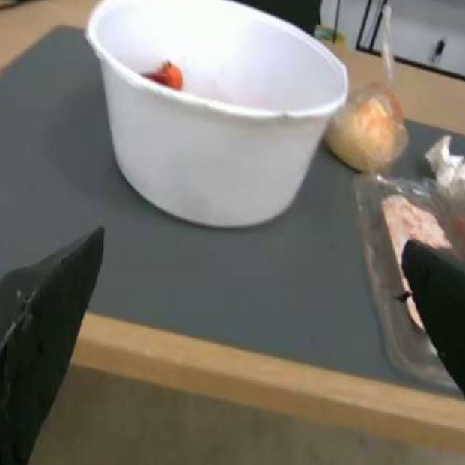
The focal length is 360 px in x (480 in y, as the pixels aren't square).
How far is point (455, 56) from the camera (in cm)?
286.3
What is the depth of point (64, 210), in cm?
29.2
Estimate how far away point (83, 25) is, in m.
0.552
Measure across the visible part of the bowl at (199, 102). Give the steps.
Real span ≈ 20.8 cm
Opposite edges: (157, 207), (239, 3)
Span in pixels = √((239 - 157)² + (207 - 3)²) = 220 px
